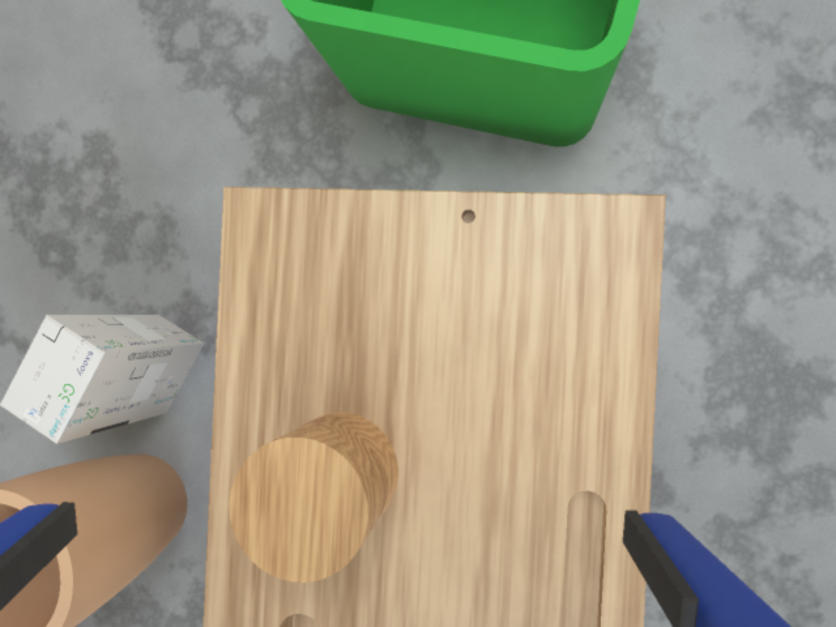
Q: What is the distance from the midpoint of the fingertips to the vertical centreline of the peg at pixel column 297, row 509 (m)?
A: 0.04 m.
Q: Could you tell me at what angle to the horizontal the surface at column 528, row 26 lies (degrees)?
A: 0 deg.
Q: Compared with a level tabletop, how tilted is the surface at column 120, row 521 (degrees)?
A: 88 deg.
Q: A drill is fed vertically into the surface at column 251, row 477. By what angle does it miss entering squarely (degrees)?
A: 0 deg.
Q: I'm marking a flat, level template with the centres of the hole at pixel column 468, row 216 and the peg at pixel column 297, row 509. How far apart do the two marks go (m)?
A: 0.10 m.
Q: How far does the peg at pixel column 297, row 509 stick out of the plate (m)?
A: 0.04 m.
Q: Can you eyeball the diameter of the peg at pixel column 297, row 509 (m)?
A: 0.04 m.
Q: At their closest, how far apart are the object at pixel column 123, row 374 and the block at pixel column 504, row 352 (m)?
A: 0.02 m.
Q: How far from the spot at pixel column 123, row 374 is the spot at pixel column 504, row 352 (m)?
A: 0.13 m.
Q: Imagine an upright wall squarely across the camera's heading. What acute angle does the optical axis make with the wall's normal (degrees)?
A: 81 deg.
